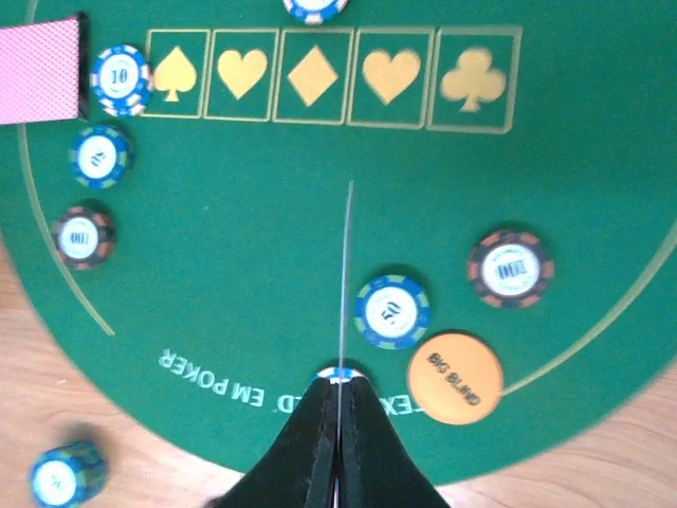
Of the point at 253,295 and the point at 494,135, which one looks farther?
the point at 253,295

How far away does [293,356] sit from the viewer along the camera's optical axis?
24.5cm

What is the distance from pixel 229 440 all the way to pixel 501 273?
18.8cm

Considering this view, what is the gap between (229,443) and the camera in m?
0.251

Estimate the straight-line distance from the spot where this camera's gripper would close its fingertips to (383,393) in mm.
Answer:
150

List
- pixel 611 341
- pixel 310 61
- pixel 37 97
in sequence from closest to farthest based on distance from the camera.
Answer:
pixel 611 341 → pixel 310 61 → pixel 37 97

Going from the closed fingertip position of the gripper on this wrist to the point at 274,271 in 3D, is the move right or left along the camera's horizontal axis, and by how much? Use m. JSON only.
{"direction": "left", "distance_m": 0.040}

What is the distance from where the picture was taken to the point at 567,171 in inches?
8.68

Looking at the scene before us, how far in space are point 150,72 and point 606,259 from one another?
29.0 cm

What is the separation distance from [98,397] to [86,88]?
0.201 m

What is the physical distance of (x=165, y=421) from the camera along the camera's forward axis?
25.9 centimetres

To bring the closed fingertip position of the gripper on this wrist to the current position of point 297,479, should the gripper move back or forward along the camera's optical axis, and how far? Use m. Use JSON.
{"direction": "back", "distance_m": 0.043}

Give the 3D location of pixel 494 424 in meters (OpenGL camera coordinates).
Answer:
(0.085, -0.094, -0.226)

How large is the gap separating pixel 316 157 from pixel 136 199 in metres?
0.119

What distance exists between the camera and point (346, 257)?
0.240 metres

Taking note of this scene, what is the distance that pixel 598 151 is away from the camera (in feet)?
0.715

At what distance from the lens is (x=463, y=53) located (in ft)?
0.753

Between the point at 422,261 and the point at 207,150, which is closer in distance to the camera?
the point at 422,261

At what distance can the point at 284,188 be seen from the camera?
24.7cm

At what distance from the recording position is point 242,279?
0.823 ft

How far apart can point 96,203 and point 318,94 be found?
16.0 centimetres

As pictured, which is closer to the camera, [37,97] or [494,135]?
[494,135]

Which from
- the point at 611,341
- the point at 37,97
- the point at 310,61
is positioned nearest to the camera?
the point at 611,341

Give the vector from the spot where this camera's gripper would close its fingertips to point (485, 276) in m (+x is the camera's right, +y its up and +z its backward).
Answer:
(0.076, 0.022, -0.122)

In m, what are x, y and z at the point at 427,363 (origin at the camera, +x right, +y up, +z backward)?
(0.049, -0.061, -0.229)

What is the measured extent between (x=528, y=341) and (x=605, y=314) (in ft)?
0.137

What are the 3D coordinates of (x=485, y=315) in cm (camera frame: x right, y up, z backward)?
(8.0, -3.4, -22.7)
